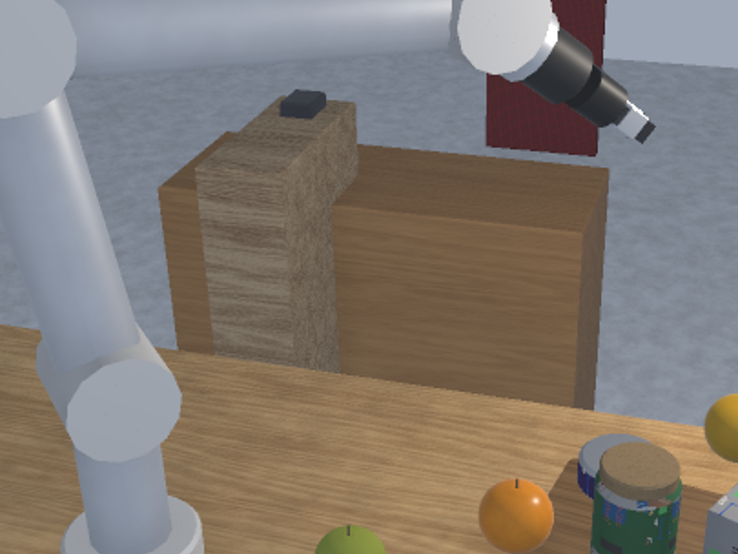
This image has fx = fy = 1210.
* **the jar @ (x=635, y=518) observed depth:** 101.0 cm
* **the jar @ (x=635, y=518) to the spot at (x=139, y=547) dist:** 43.1 cm
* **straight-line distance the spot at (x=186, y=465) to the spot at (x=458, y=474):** 27.9 cm
